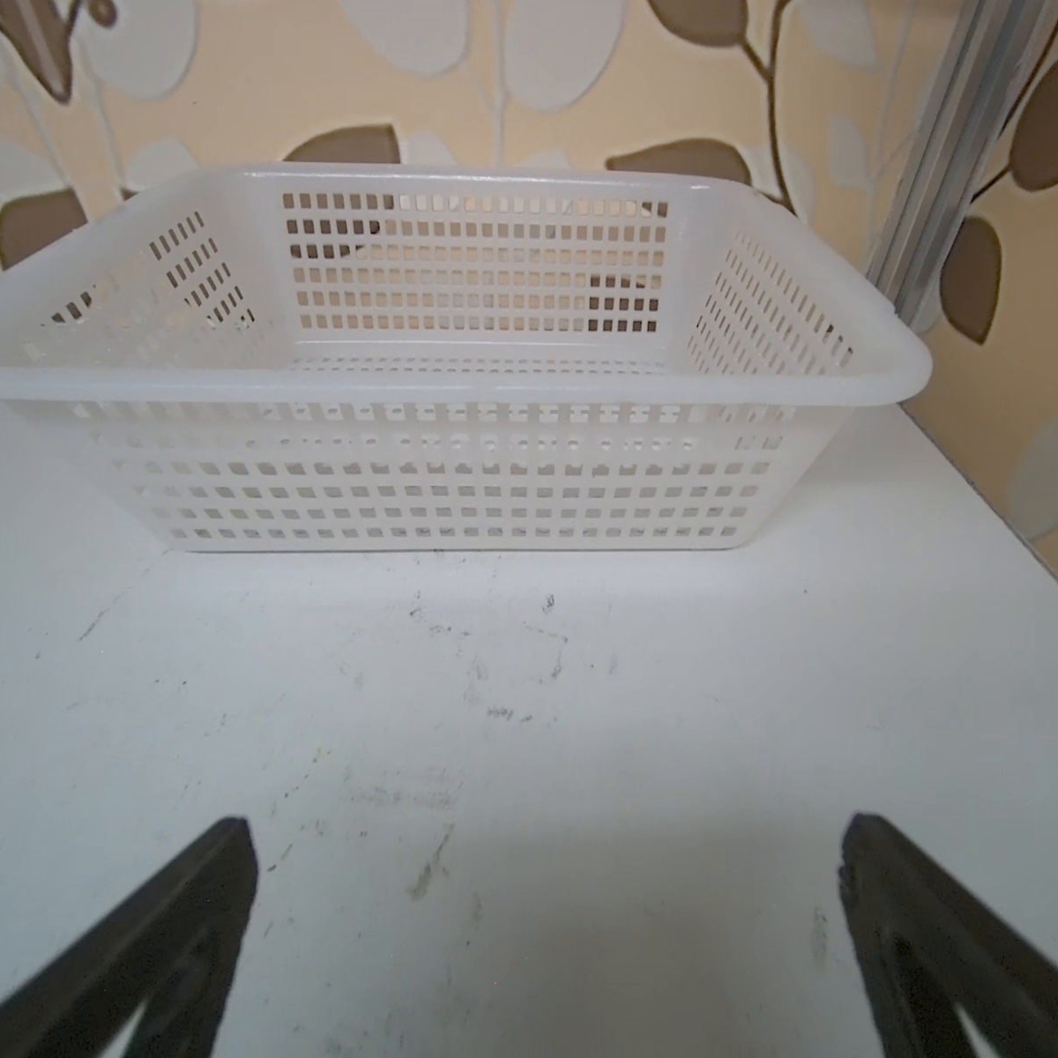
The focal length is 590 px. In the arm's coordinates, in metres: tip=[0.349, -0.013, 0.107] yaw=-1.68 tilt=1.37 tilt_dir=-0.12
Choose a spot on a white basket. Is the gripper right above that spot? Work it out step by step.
White basket: at (383, 391)
Going straight down, the gripper lands at: (525, 1029)
Offset right in the picture ≈ -0.051 m
Offset up in the picture ≈ 0.129 m
Picture right, in the arm's axes = (cos(yaw), sin(yaw)) = (cos(-1.68), sin(-1.68)) = (-0.109, -0.994)
Picture up, in the arm's axes = (-sin(yaw), cos(yaw)) = (0.994, -0.109)
Move = offset right * picture right + offset up * picture up = -0.051 * (-0.109, -0.994) + 0.129 * (0.994, -0.109) = (0.134, 0.037) m
Target = tip + move = (0.349, -0.013) + (0.134, 0.037) = (0.483, 0.024) m
Distance to move = sqrt(0.134^2 + 0.037^2) = 0.139 m
Lined up (within 0.02 m)? 0.139 >= 0.02, so no
